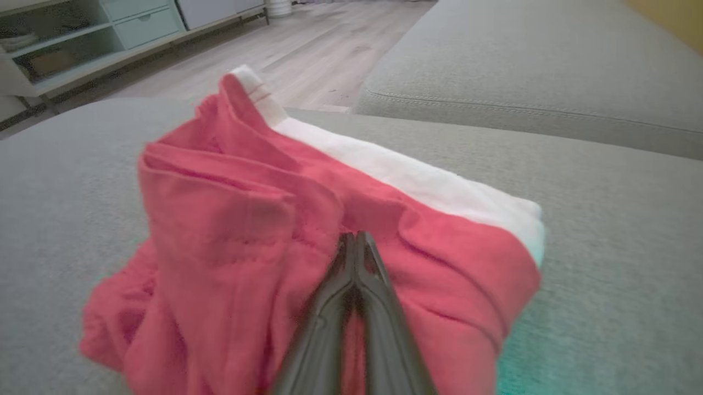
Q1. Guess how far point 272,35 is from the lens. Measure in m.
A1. 2.200 m.

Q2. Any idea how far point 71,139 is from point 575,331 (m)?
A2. 0.453 m.

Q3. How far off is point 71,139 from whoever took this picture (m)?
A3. 0.283 m.

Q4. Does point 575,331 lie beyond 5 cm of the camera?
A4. Yes.

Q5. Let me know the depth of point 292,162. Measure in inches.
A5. 4.6 in.

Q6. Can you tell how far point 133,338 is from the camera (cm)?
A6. 8.9 cm.

